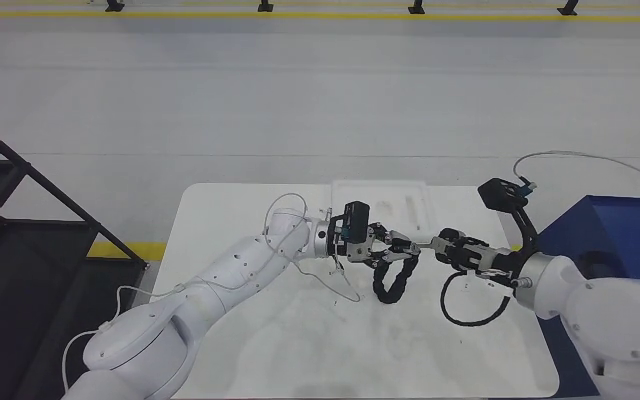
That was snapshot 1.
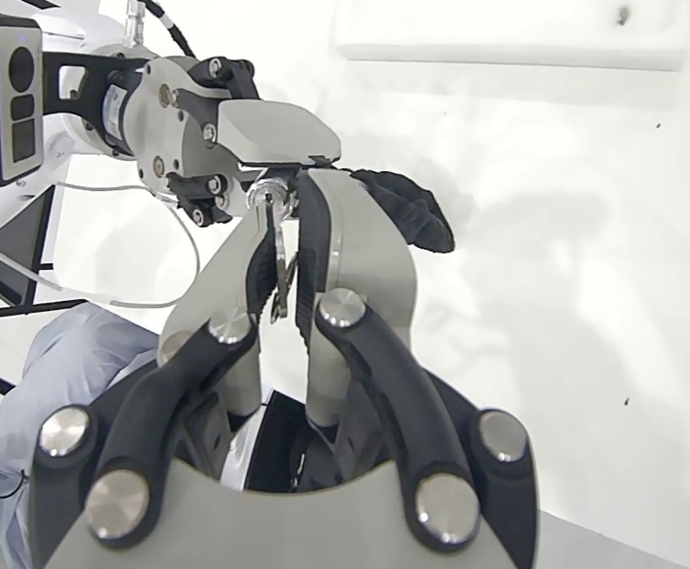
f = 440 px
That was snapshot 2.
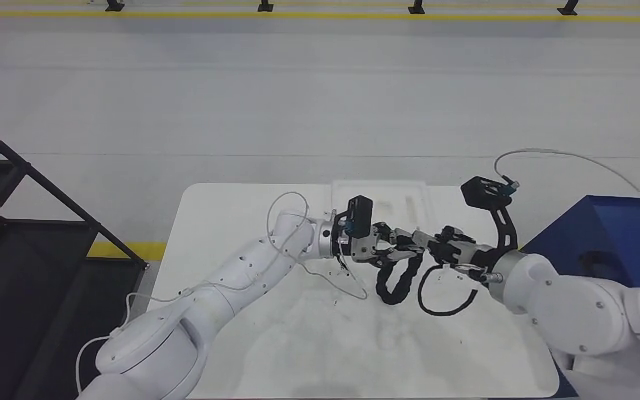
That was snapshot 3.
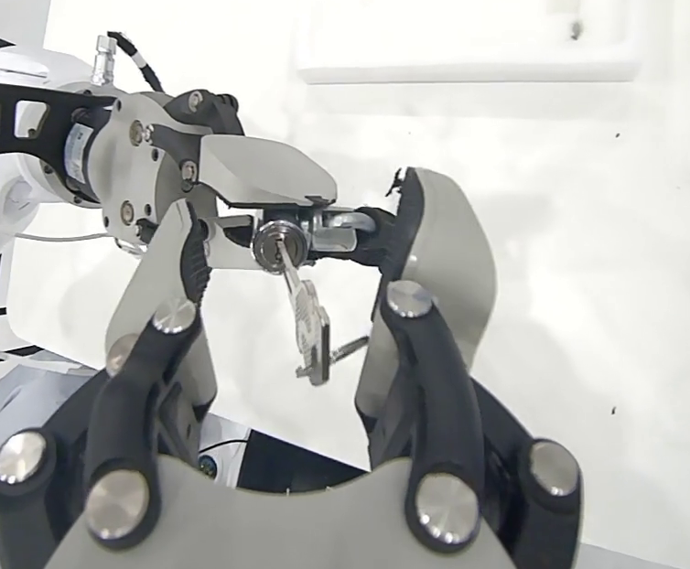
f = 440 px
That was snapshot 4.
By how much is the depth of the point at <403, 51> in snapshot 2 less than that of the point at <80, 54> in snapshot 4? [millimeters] 149 millimeters
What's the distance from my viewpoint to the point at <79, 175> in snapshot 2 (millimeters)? 648 millimeters
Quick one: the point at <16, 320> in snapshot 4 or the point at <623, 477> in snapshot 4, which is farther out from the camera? The point at <16, 320> in snapshot 4
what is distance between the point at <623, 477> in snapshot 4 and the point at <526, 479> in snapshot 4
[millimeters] 403 millimeters
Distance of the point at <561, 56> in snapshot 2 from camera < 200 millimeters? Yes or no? No
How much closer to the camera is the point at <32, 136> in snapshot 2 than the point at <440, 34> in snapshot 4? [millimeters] 203 millimeters
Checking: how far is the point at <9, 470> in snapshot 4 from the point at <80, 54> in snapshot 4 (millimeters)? 706 millimeters
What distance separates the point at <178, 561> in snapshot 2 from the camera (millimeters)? 59 millimeters
